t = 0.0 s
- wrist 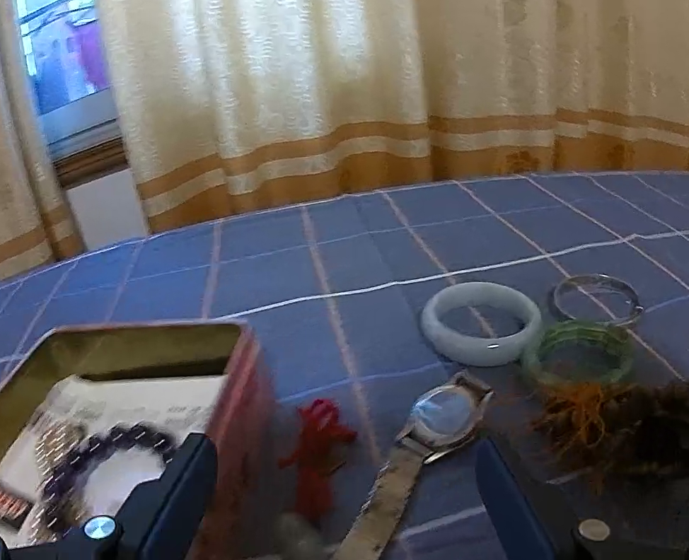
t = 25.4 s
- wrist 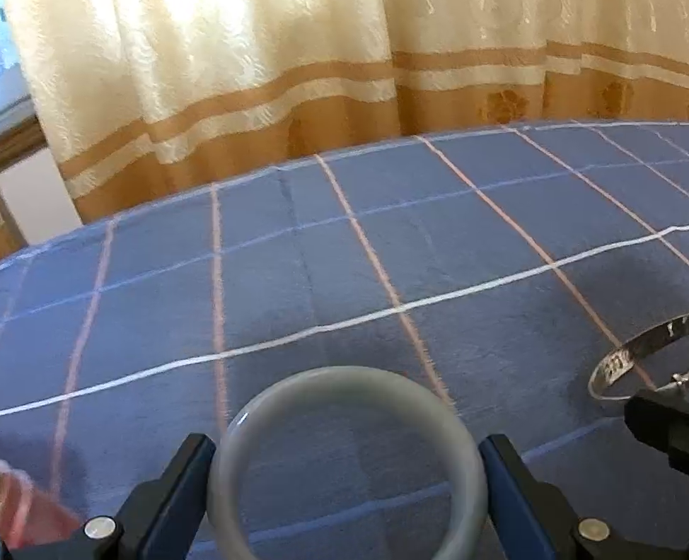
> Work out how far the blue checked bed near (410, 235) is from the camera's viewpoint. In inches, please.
10.0
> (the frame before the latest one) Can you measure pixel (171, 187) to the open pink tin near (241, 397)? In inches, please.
26.0
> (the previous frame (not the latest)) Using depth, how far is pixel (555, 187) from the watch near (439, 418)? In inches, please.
14.9
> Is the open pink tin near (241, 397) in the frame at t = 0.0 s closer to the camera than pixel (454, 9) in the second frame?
Yes.
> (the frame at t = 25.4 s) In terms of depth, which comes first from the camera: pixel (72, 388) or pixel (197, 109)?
pixel (72, 388)
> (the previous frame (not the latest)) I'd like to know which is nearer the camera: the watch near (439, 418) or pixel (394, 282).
watch near (439, 418)
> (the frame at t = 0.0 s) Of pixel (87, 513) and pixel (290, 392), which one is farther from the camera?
pixel (290, 392)
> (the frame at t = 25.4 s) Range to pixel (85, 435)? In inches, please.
6.6
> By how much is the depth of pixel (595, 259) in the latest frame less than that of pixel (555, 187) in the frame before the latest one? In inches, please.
9.4
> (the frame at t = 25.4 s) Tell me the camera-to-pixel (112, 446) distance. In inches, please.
6.4
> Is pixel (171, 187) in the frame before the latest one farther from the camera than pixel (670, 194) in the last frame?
Yes.
